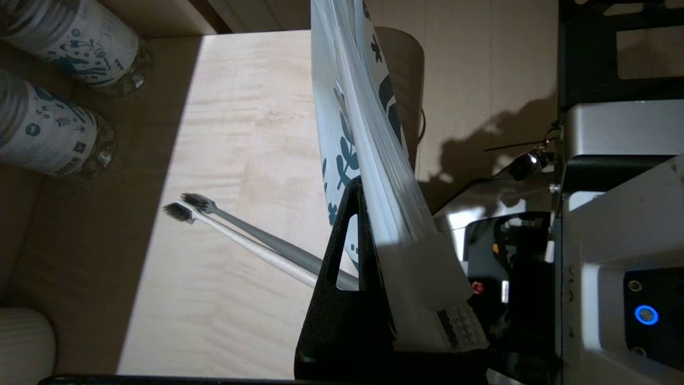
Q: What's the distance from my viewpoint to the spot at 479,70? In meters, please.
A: Roughly 1.071 m.
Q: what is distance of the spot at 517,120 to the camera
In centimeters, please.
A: About 101.4 cm.
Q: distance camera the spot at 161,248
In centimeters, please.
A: Maybe 29.8 cm.
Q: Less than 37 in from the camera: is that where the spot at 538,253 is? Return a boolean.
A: true
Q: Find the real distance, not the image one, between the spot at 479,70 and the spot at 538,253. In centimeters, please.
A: I get 60.9 cm.
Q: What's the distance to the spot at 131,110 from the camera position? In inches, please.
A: The depth is 13.6 in.
